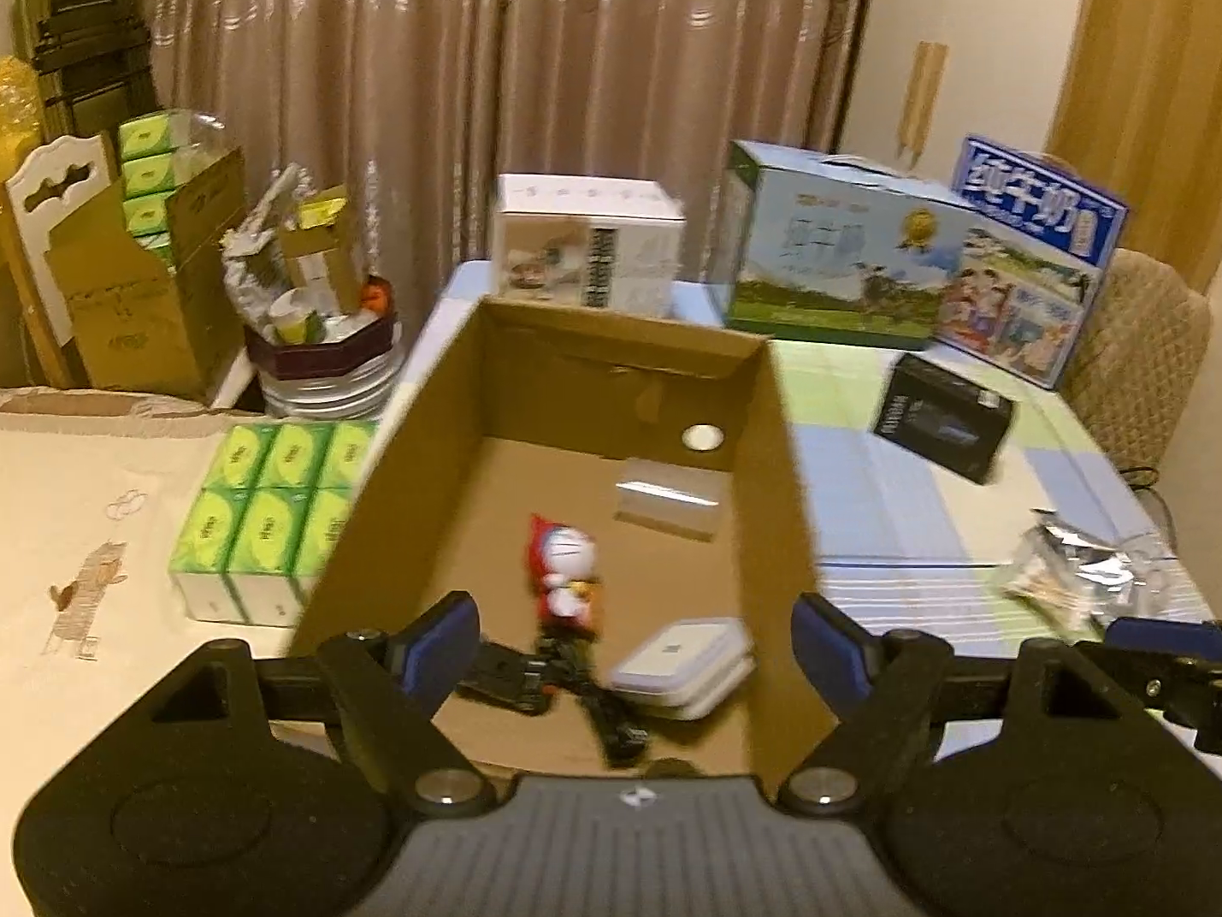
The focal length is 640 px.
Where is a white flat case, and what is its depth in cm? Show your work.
Position in the image: (683, 661)
Edge pixels: (638, 708), (743, 624)
Apparent size = sqrt((743 - 638)^2 + (708 - 624)^2) = 134 px
Real size: about 7.1 cm
Depth = focal length * real size / apparent size = 640 * 7.1 / 134 = 33.9 cm
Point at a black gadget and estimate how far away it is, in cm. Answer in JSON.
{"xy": [560, 675], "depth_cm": 34.0}
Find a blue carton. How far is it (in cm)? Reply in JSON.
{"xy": [1030, 265], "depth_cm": 65.8}
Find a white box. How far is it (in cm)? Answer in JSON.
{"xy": [588, 244], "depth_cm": 59.6}
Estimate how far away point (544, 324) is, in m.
0.441
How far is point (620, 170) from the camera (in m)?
1.481
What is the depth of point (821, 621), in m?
0.116
